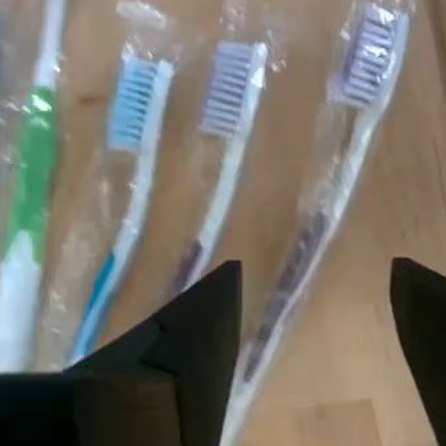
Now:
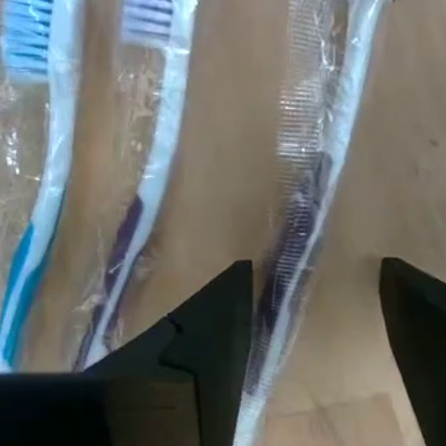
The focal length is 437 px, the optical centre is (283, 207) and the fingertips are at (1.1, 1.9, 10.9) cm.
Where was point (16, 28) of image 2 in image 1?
[122, 114]
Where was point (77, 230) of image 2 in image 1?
[147, 263]
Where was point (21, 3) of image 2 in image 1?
[128, 96]
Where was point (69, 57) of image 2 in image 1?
[155, 135]
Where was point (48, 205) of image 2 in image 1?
[126, 240]
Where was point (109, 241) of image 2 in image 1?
[174, 274]
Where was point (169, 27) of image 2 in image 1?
[236, 125]
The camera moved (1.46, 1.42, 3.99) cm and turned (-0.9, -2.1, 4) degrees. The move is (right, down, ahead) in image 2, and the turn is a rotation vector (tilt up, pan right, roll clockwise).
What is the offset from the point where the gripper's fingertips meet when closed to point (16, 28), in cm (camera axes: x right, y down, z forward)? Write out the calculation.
In image 1: (122, 114)
Lens distortion: small
Without the rotation = (122, 114) rotated by (0.9, 2.1, -4) degrees = (133, 119)
Shift in x = 133 - 16 = 117 px
Pixels from centre = 133 - 283 = -150 px
Depth = (focal length * move right - pixels from centre * move ahead) / shift = (437 * 1.46 - (-150) * 3.99) / 117 = (638.02 - (-598.5)) / 117 = 1236.52 / 117 = 10.6 cm
Right of the camera = (x - centre x) * depth / focal length = (16 - 283) * 10.6 / 437 = -6.5 cm
Down from the camera = (y - centre y) * depth / focal length = (28 - 207) * 10.6 / 437 = -4.3 cm
From the fingertips = (right, down, depth) - fingertips = (-6.5, -4.3, 10.6) - (1.1, 1.9, 10.9) = (-7.6, -6.2, -0.3) cm
Is that point where the fingertips would close? no
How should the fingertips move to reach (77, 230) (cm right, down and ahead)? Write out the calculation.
In image 1: (147, 263)
Lens distortion: small
Without the rotation = (147, 263) rotated by (0.9, 2.1, -4) degrees = (169, 264)
Shift in x = 169 - 77 = 92 px
Pixels from centre = 169 - 283 = -114 px
Depth = (focal length * move right - pixels from centre * move ahead) / shift = (437 * 1.46 - (-114) * 3.99) / 92 = (638.02 - (-454.86)) / 92 = 1092.88 / 92 = 11.9 cm
Right of the camera = (x - centre x) * depth / focal length = (77 - 283) * 11.9 / 437 = -5.6 cm
Down from the camera = (y - centre y) * depth / focal length = (230 - 207) * 11.9 / 437 = 0.6 cm
From the fingertips = (right, down, depth) - fingertips = (-5.6, 0.6, 11.9) - (1.1, 1.9, 10.9) = (-6.7, -1.3, 1.0) cm
Is that point where the fingertips would close? no
